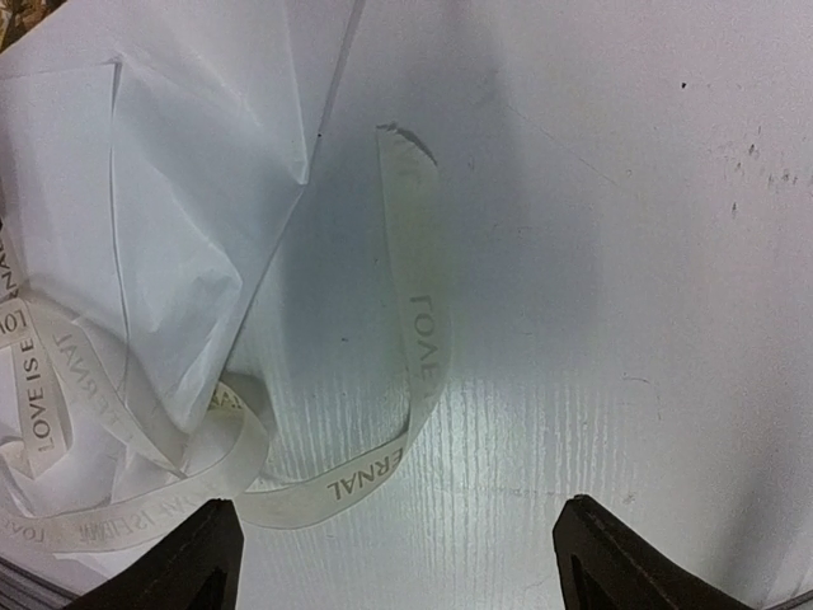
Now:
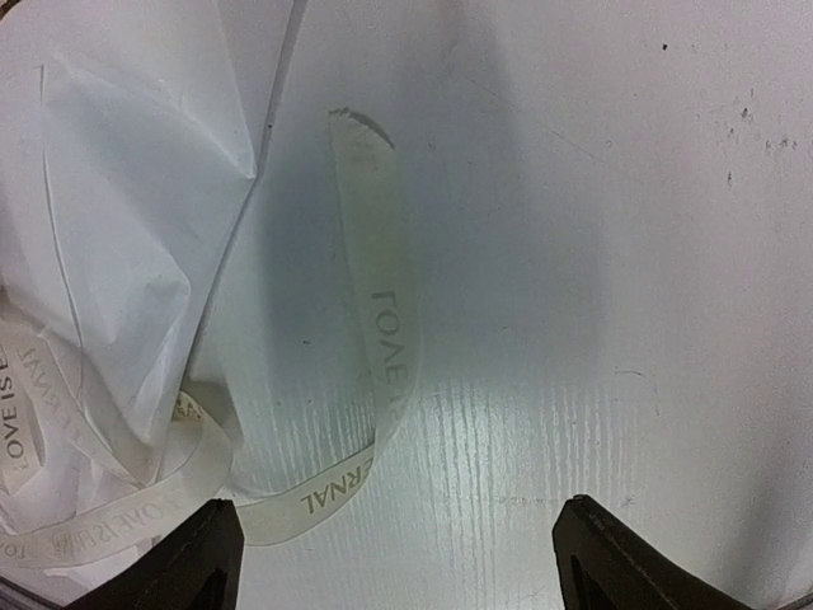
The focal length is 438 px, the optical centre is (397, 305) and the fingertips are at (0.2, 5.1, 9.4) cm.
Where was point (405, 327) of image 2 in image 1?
[439, 329]
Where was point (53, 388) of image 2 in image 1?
[92, 374]
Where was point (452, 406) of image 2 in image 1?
[477, 402]
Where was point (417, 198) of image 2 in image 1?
[455, 212]
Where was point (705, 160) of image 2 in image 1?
[712, 190]
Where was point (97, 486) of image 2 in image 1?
[129, 472]
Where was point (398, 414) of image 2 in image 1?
[429, 408]
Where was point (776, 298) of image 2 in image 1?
[771, 315]
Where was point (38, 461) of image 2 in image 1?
[64, 443]
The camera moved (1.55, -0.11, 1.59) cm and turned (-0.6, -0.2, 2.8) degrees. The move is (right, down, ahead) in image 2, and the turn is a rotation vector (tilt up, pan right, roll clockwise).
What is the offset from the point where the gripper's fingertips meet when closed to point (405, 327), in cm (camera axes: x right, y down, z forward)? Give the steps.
In image 1: (439, 329)
Lens distortion: small
Without the rotation = (439, 329) rotated by (0.6, 0.2, -2.8) degrees = (442, 322)
Shift in x = 442 − 405 = 37 px
Pixels from centre = 442 − 397 = 45 px
Depth = (focal length × move right − pixels from centre × move ahead) / shift = (438 × 1.55 − 45 × 1.59) / 37 = (678.9 − 71.55) / 37 = 607.35 / 37 = 16.4 cm
Right of the camera = (x − centre x) × depth / focal length = (405 − 397) × 16.4 / 438 = 0.3 cm
Down from the camera = (y − centre y) × depth / focal length = (327 − 305) × 16.4 / 438 = 0.8 cm
From the fingertips = (right, down, depth) − fingertips = (0.3, 0.8, 16.4) − (0.2, 5.1, 9.4) = (0.1, -4.3, 7.0) cm
Between the fingers? no
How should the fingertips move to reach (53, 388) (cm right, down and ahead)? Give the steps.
In image 1: (92, 374)
Lens distortion: too large to triangulate
Depth ≈ 15.5 cm
Right of the camera ≈ -15.6 cm
Down from the camera ≈ 3.8 cm
From the fingertips = (right, down, depth) − fingertips = (-15.6, 3.8, 15.5) − (0.2, 5.1, 9.4) = (-15.8, -1.3, 6.1) cm
Between the fingers? no
